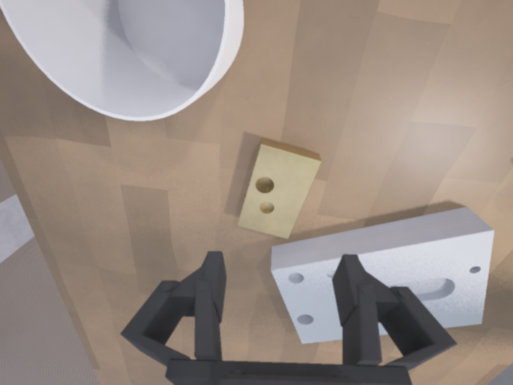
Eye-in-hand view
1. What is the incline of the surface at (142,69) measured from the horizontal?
83 deg
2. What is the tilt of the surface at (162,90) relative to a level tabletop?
85 deg
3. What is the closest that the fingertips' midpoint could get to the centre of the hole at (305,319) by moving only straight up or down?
8 inches
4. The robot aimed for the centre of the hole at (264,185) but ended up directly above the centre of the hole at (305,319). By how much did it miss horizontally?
7 inches
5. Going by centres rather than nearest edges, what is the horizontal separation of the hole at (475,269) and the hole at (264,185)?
9 inches
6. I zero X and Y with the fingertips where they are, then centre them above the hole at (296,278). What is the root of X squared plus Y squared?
5 inches
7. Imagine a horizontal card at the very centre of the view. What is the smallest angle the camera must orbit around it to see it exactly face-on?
31 deg
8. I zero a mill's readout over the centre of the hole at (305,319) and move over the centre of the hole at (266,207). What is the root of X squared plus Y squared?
6 inches
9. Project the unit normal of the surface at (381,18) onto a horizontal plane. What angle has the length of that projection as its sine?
0 deg
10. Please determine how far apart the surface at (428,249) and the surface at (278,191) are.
6 inches
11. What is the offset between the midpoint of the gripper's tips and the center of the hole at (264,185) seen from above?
1 inch
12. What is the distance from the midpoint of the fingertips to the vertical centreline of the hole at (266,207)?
2 inches
